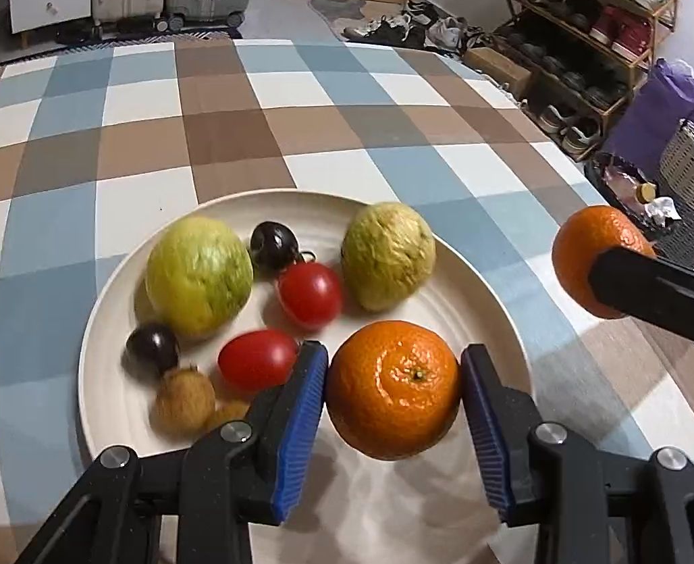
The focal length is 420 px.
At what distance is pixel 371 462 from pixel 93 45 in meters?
1.901

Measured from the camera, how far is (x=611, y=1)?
1.221m

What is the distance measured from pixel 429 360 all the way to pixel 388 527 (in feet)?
0.359

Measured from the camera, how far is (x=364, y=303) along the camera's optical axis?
0.762 ft

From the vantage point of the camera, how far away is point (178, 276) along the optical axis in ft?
0.583

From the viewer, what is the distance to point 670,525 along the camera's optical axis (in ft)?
0.147

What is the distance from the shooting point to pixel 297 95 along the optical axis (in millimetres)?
385

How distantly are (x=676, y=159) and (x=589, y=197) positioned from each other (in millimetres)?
881

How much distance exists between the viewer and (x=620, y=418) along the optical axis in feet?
0.780

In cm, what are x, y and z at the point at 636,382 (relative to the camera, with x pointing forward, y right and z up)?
(25.9, 22.1, -8.4)

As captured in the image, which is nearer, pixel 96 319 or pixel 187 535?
pixel 187 535

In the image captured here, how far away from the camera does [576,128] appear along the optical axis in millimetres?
1511

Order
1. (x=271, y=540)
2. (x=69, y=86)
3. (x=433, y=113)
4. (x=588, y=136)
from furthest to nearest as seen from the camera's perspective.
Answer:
(x=588, y=136) > (x=433, y=113) > (x=69, y=86) > (x=271, y=540)

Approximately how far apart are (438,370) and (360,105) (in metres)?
0.349

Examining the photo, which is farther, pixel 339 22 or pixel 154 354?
pixel 339 22

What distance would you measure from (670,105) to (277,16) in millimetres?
1944

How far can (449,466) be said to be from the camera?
19.7 centimetres

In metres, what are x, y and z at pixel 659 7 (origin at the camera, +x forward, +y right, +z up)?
(0.985, 1.182, 1.044)

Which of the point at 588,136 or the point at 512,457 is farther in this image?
the point at 588,136

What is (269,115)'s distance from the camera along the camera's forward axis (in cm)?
35.3

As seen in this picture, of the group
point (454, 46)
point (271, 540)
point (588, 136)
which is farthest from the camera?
point (454, 46)

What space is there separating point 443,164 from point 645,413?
281mm

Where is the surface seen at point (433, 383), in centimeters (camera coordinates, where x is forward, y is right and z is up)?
(11.7, 2.4, -3.0)
